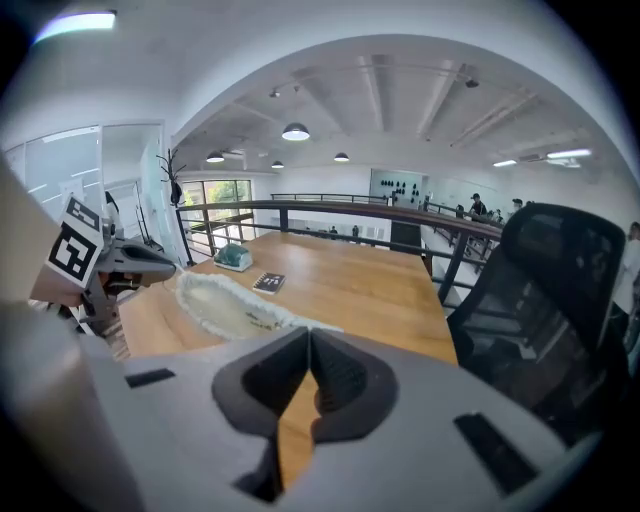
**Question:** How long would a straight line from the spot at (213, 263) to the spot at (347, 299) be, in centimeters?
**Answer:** roughly 60.9 centimeters

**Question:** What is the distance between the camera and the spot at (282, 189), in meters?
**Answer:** roughly 7.314 meters

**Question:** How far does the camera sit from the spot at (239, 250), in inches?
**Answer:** roughly 23.4 inches

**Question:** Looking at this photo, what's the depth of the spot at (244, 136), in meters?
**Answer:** roughly 4.279 meters

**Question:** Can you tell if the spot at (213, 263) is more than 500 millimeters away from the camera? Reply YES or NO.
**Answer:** YES

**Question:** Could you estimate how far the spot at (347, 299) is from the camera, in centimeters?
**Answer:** roughly 45.1 centimeters

